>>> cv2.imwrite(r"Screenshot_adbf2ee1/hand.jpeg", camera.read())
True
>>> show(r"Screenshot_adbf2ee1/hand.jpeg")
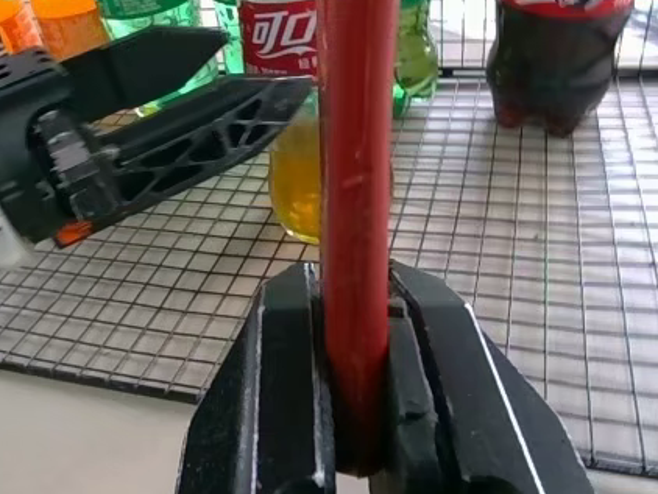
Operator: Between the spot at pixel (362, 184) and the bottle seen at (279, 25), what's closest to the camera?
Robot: the spot at pixel (362, 184)
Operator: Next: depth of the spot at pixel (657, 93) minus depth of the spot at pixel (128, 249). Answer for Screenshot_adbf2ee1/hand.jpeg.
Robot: ~54mm
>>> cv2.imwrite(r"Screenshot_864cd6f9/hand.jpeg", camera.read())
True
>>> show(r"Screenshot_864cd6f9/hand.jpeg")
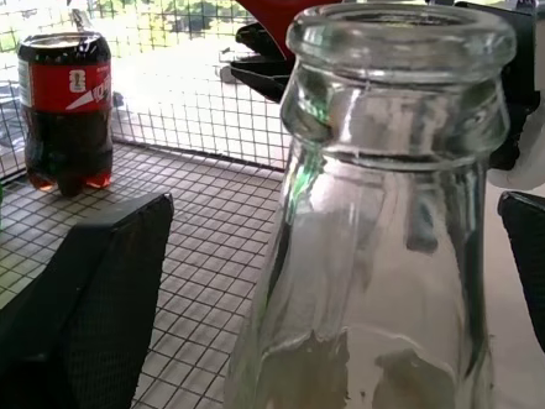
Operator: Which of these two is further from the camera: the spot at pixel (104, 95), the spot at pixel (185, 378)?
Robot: the spot at pixel (104, 95)
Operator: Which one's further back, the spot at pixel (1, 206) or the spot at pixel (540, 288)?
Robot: the spot at pixel (1, 206)
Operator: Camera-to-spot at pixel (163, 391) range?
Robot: ~219mm
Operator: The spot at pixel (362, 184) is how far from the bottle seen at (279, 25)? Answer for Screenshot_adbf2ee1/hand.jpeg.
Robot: ~171mm
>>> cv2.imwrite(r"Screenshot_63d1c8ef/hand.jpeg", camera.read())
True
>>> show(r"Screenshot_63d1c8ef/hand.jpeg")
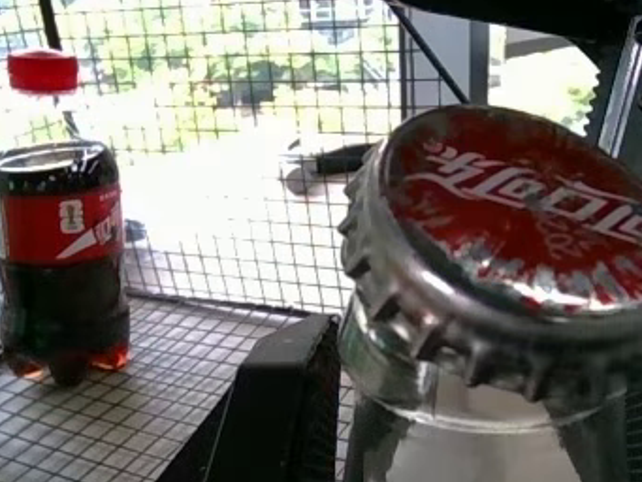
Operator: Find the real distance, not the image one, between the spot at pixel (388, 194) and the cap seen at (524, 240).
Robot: ~13mm
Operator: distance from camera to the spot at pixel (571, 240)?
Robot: ~67mm
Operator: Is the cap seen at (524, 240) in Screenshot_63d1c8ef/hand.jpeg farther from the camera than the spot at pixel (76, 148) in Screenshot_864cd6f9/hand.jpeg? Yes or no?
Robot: no
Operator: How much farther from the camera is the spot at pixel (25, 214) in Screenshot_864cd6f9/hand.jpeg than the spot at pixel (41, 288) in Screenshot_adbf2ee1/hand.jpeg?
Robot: 79mm
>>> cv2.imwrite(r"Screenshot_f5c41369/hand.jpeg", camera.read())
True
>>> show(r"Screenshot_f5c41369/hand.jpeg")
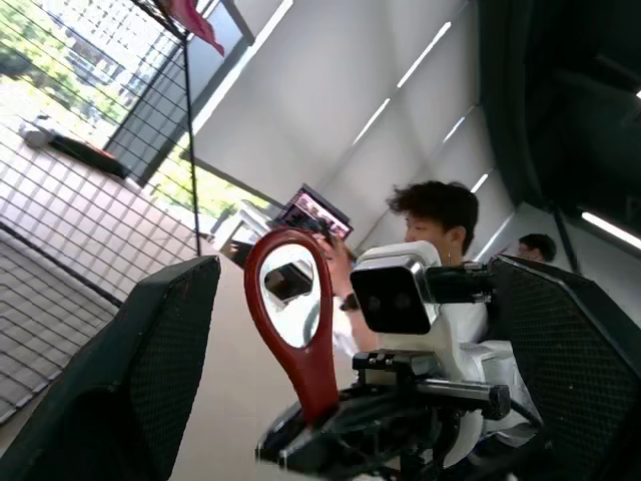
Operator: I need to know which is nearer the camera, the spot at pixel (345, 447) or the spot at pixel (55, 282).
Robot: the spot at pixel (345, 447)
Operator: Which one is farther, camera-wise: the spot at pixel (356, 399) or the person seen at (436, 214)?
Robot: the person seen at (436, 214)
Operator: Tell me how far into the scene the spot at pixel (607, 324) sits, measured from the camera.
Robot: ~64mm
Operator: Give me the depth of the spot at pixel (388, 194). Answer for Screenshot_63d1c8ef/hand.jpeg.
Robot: ~70mm
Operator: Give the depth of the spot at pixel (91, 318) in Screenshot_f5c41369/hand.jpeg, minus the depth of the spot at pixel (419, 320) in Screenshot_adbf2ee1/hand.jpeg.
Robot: 209mm
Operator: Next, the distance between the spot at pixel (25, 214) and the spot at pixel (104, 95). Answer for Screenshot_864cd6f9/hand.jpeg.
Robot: ~100mm
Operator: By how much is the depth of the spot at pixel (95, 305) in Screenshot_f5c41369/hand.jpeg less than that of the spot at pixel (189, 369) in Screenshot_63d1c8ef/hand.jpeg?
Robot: 89mm
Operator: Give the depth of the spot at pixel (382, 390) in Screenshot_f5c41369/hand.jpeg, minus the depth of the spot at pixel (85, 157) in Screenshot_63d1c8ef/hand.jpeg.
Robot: -187mm
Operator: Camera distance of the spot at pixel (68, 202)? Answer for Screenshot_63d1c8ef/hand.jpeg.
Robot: ~349mm
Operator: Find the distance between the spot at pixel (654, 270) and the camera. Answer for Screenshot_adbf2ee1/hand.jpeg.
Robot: ~243mm
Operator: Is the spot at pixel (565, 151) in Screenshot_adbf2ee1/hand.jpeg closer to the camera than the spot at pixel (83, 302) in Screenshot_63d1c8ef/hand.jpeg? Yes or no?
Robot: yes
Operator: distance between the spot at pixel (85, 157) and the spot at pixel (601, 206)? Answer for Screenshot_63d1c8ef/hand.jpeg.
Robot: ~322mm
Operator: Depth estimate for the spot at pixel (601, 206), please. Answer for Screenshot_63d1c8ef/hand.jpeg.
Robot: ~72mm
